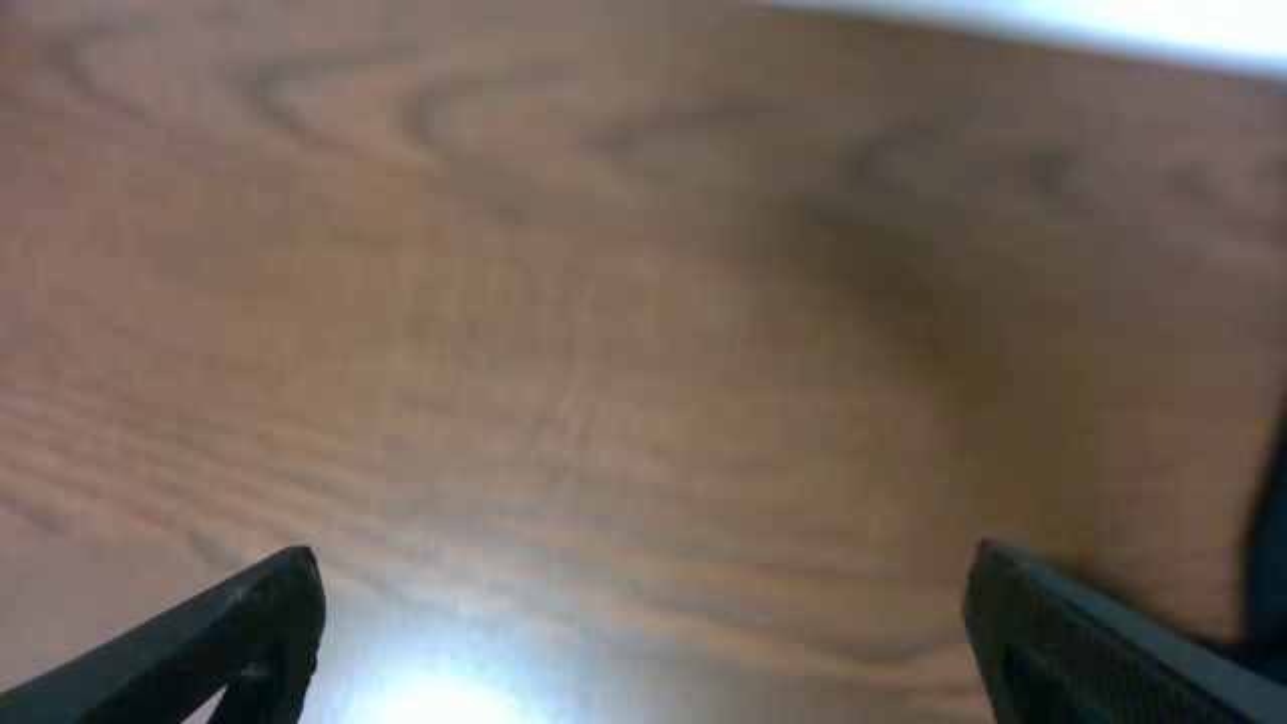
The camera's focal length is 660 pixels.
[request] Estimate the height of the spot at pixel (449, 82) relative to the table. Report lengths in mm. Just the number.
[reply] 0
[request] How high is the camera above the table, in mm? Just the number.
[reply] 322
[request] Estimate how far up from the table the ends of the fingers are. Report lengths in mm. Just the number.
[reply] 223
